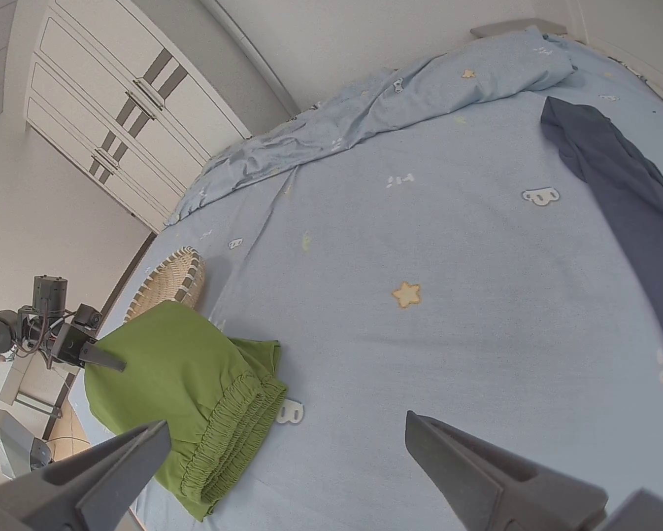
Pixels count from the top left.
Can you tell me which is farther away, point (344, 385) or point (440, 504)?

point (344, 385)

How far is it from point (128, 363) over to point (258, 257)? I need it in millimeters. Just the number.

316

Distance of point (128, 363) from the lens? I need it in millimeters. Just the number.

254

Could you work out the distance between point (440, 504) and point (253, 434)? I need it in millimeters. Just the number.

208

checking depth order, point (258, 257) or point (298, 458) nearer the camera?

point (298, 458)

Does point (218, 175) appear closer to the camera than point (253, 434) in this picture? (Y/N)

N

